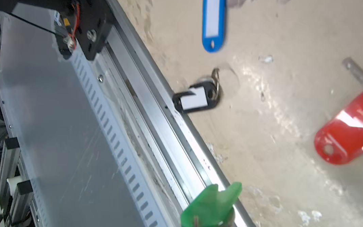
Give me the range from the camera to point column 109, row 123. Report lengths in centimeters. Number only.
29.5
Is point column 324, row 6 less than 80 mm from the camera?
No
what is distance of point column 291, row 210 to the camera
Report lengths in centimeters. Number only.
15.0
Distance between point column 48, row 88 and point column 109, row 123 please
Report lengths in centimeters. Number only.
21.5
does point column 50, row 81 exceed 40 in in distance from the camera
No
